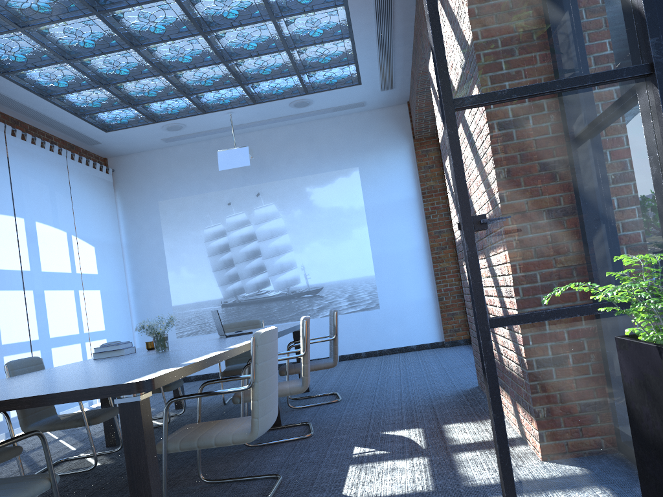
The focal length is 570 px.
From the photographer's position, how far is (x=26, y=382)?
3.43 m

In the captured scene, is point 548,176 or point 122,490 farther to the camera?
point 122,490

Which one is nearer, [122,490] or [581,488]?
[581,488]

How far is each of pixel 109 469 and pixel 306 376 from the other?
165 cm

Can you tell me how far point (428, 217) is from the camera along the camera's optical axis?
30.1ft

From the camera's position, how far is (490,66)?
7.10 feet

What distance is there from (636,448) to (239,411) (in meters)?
5.36

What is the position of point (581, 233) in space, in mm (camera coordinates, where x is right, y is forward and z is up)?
(920, 2109, 138)

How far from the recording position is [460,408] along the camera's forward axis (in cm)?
465

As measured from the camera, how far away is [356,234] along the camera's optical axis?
939 cm

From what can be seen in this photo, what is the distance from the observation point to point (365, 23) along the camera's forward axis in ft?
20.9

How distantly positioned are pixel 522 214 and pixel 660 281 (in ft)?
3.48

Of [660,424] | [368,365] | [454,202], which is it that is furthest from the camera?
[368,365]

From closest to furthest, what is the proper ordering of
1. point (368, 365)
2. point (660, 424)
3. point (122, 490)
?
point (660, 424)
point (122, 490)
point (368, 365)

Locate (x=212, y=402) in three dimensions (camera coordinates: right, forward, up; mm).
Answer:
(-1457, 6998, -1596)

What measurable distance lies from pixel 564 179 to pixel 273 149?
25.8 feet

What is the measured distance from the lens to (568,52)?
2.13 meters

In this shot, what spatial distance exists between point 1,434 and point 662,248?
666cm

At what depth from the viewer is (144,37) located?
599 cm

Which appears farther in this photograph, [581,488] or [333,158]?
[333,158]

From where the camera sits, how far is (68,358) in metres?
7.74

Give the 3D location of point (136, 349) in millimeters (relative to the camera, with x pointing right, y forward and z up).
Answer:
(-1993, 5877, -803)

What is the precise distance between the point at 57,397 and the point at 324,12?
4959 millimetres
